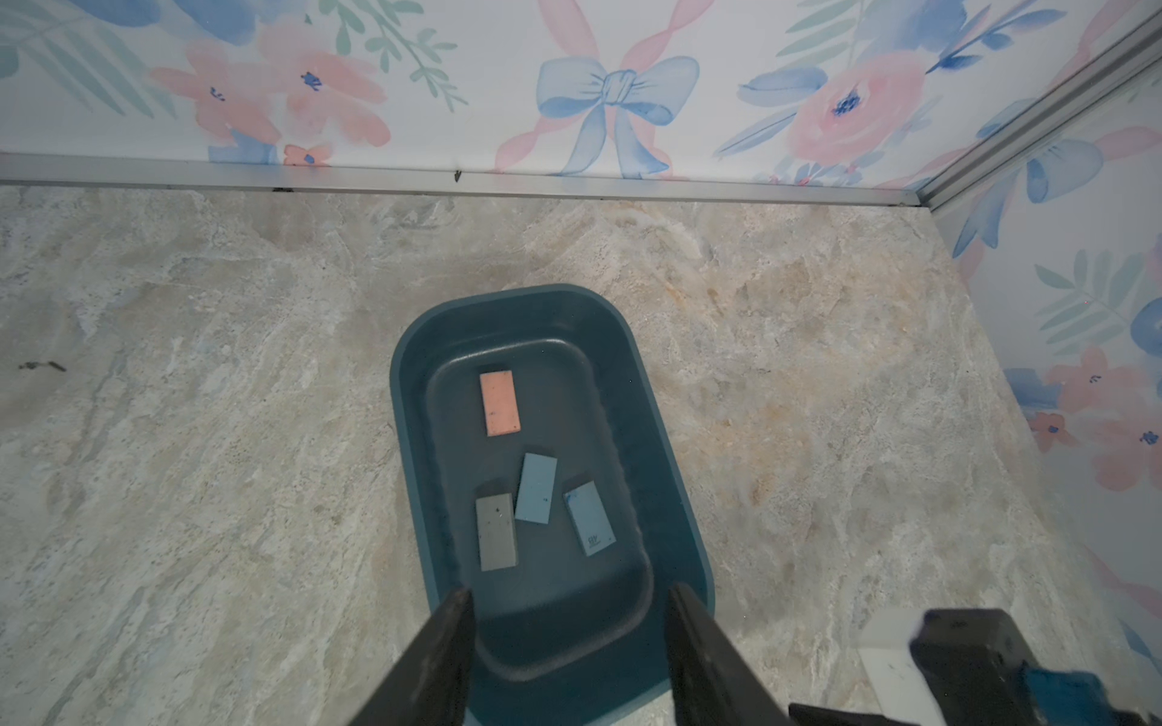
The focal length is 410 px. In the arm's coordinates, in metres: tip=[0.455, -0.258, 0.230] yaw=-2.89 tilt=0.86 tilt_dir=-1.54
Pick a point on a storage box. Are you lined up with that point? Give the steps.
Storage box: pixel (643, 452)
Spot straight below the gripper: (501, 558)
Offset right in the image ≈ 0.096 m
Offset up in the image ≈ 0.066 m
Image right, in the arm's axes = (cos(yaw), sin(yaw)) = (cos(-2.89), sin(-2.89)) = (-0.969, -0.249)
Image up, in the arm's axes = (-sin(yaw), cos(yaw)) = (0.249, -0.969)
Move = offset right · image right + offset up · image up = 0.096 · (-0.969, -0.249) + 0.066 · (0.249, -0.969) = (-0.077, -0.088) m
New position = tip + move = (0.455, -0.258) + (-0.077, -0.088) = (0.378, -0.346) m
Distance to move = √((-0.077)² + (-0.088)²) = 0.117 m
Lined up (within 0.02 m)? 0.117 ≥ 0.02, so no
